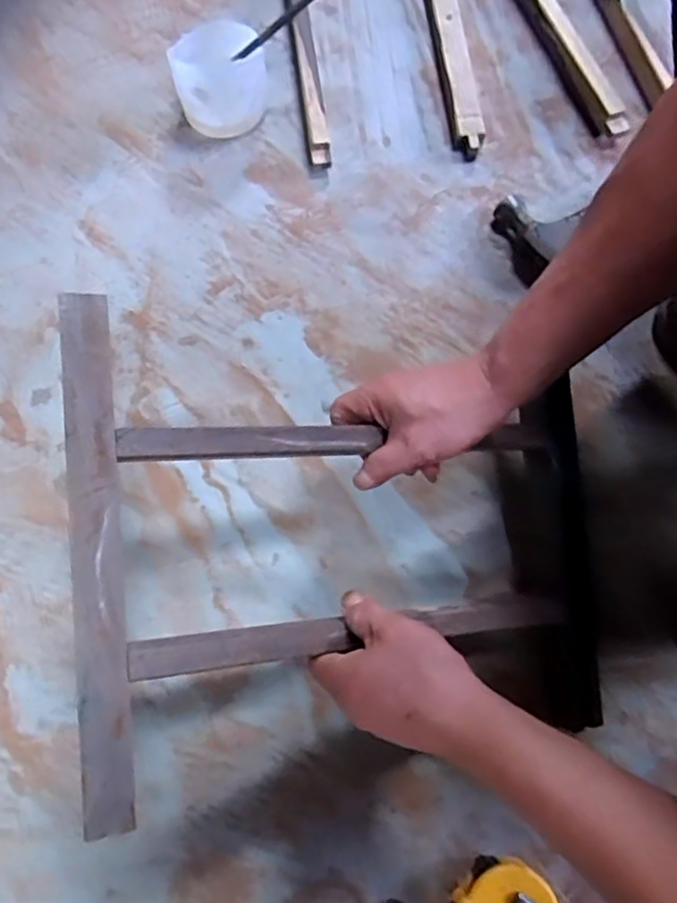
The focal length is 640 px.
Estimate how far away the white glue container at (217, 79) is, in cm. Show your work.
Opposite edges: (217, 18), (217, 139)
Real size ≈ 13.1 cm
Size in pixels = 139 − 18 = 121 px
Distance = focal length × real size / size in pixels = 640 × 13.1 / 121 = 69.3 cm
